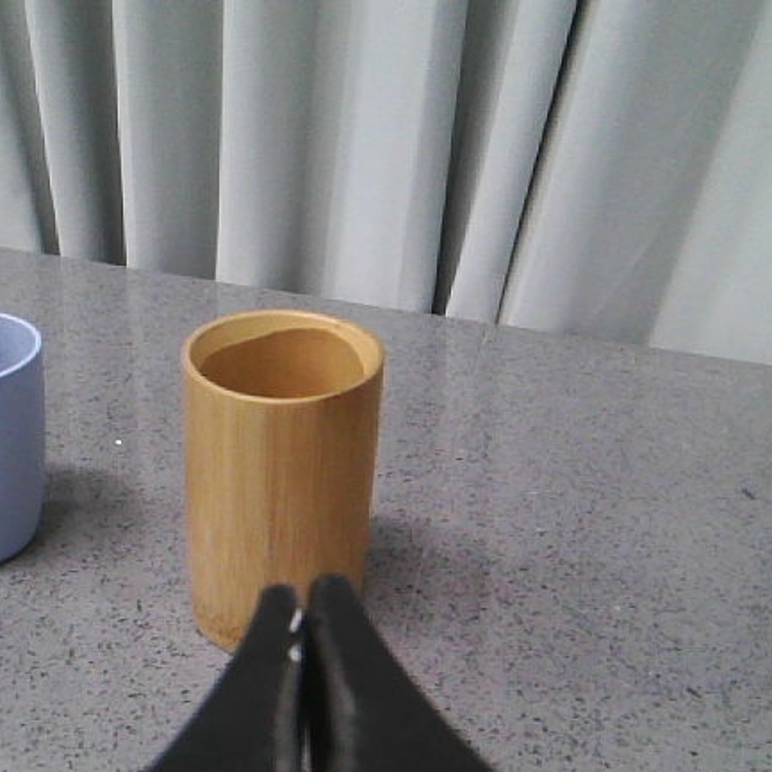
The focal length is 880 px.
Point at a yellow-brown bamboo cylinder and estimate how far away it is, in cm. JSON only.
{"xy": [280, 382], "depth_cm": 38.9}
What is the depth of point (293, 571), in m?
0.346
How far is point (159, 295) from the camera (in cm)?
71.6
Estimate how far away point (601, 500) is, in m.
0.491
